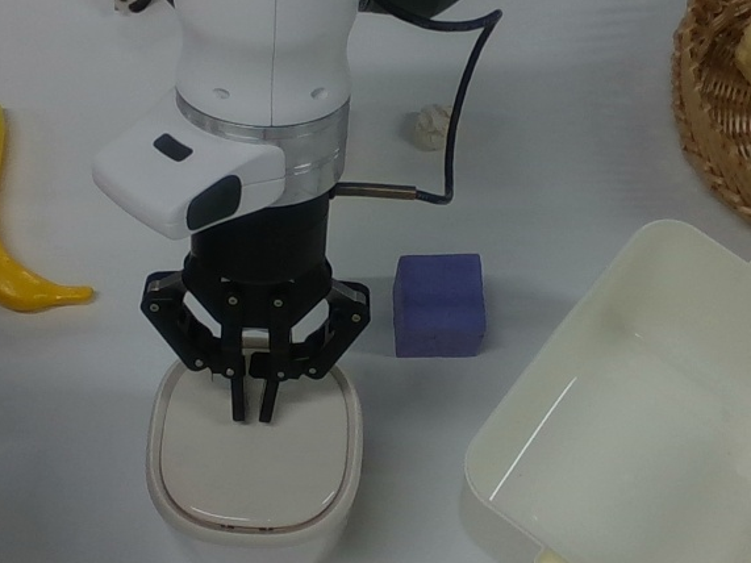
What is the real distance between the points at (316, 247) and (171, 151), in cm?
10.4
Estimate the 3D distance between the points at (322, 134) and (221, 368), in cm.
18.2
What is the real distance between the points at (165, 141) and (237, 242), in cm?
6.9
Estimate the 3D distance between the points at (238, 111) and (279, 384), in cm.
20.9
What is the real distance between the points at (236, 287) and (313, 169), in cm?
10.6
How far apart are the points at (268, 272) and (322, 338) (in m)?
0.079
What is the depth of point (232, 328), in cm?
66.3
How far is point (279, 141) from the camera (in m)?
0.557
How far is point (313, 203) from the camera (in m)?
0.607
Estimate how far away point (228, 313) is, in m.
0.653
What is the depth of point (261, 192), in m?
0.567
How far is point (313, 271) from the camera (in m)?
0.647
